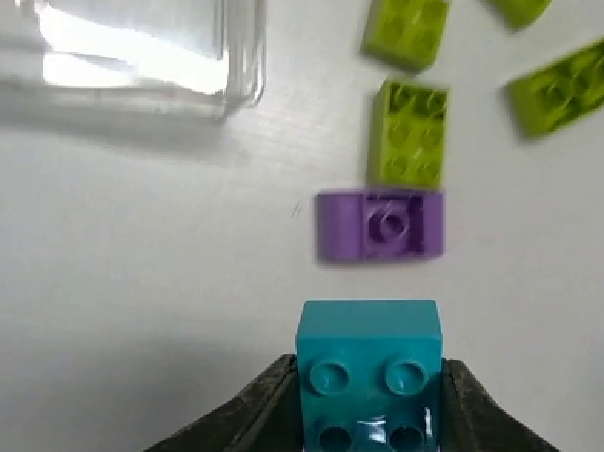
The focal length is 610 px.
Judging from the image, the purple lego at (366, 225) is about 6.0cm long.
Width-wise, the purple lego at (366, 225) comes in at 3.2cm.
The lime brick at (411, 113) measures 3.4cm across.
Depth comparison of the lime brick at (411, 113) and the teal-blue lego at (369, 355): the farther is the lime brick.
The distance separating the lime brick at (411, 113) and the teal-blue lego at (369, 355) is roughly 18.3cm.
